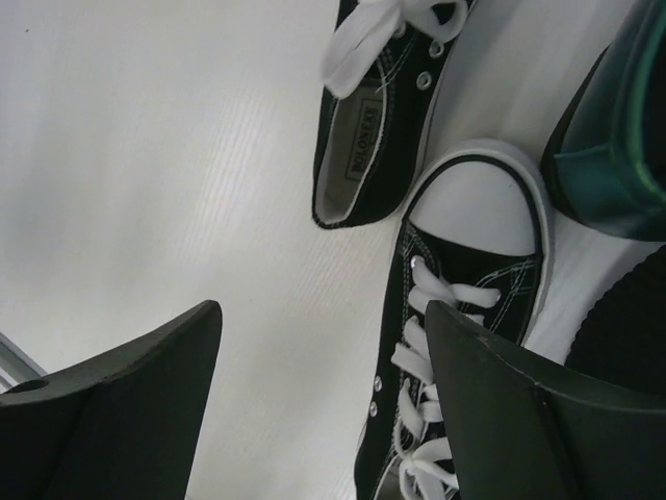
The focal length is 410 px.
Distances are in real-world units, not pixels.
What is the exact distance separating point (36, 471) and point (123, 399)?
0.020 metres

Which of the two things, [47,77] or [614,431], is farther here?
[47,77]

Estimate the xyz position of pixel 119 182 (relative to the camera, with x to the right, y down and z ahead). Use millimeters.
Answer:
(-185, -61, 350)

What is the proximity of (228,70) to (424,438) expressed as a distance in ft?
0.889

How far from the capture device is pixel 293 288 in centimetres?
30.7

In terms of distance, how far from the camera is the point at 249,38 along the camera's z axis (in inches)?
11.17

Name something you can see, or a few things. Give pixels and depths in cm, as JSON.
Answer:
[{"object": "black sneaker", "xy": [474, 261], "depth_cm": 21.2}, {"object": "green dress shoe", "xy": [624, 125], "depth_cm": 14.2}]

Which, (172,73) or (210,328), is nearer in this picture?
(210,328)

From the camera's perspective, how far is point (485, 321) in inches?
8.36

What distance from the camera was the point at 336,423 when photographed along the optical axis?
1.031ft

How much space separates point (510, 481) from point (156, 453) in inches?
3.00

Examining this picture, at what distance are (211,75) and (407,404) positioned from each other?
10.28 inches

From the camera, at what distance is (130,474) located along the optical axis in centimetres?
8.0

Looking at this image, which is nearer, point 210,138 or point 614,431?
point 614,431

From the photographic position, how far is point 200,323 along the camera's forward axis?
12.1 cm

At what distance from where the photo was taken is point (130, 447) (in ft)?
0.261

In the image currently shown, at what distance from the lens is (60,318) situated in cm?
41.1

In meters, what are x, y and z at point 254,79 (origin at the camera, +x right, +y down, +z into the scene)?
(-0.056, -0.123, 0.288)
